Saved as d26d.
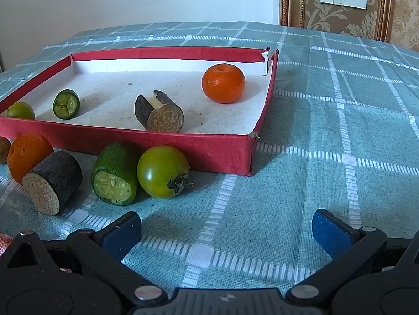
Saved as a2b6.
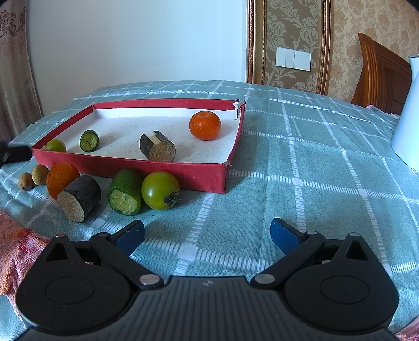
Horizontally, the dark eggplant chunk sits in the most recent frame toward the left.
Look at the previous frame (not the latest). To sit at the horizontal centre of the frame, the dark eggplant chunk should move right.
